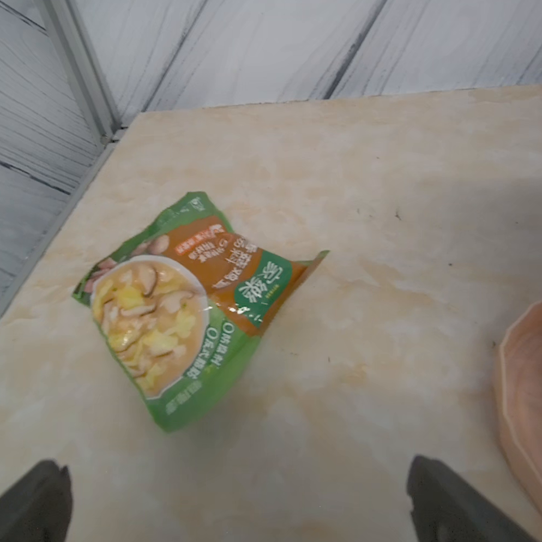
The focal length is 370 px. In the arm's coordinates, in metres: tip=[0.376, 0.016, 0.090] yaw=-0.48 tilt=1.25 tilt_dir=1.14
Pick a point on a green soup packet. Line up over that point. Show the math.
Green soup packet: at (188, 312)
Spot straight below the gripper: (256, 539)
Error right in the image ≈ -0.033 m
Error up in the image ≈ 0.100 m
Image right, in the arm's axes = (cos(yaw), sin(yaw)) = (cos(-0.48), sin(-0.48)) = (0.887, -0.462)
Image up, in the arm's axes = (-sin(yaw), cos(yaw)) = (0.462, 0.887)
Move = error right * image right + error up * image up = -0.033 * (0.887, -0.462) + 0.100 * (0.462, 0.887) = (0.017, 0.104) m
Target = tip + move = (0.376, 0.016) + (0.017, 0.104) = (0.393, 0.120) m
Length of the move = sqrt(0.017^2 + 0.104^2) = 0.105 m
Lined up before moving (within 0.02 m)? 0.105 >= 0.02, so no
